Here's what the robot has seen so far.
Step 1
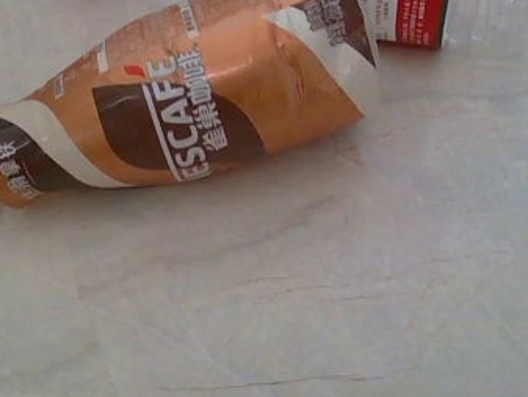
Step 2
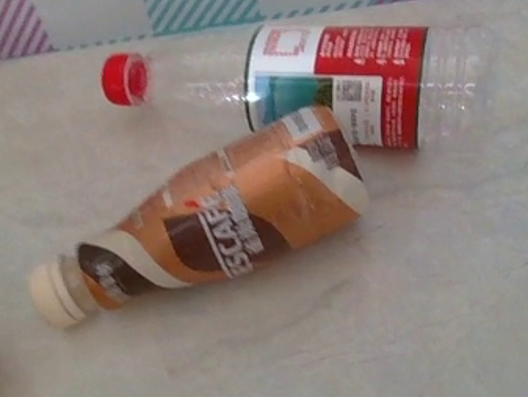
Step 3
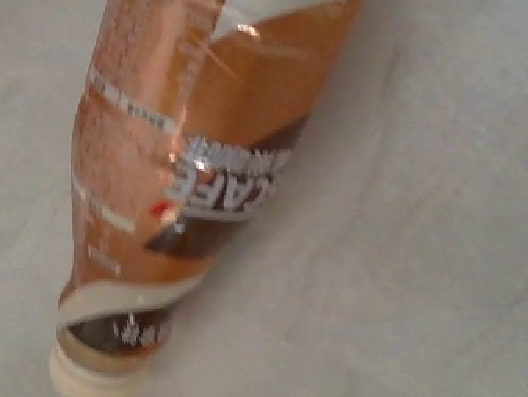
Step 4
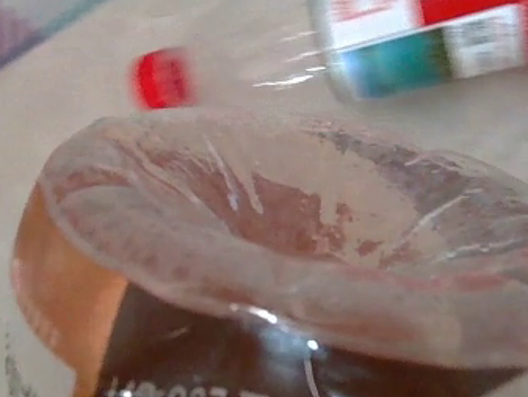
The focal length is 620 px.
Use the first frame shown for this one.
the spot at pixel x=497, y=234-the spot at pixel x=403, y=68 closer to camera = spot at pixel x=497, y=234
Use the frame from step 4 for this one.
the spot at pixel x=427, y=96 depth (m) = 0.289
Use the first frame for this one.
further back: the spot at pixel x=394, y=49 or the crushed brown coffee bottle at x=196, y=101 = spot at pixel x=394, y=49
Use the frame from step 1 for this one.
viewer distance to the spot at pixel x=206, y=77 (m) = 0.190
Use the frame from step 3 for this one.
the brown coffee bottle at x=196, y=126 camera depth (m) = 0.141
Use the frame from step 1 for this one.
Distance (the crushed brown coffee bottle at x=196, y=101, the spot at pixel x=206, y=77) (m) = 0.008
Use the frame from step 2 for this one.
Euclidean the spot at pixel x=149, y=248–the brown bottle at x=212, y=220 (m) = 0.032
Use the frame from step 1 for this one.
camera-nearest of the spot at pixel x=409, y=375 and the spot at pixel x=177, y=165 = spot at pixel x=409, y=375
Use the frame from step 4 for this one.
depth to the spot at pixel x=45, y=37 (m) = 0.419
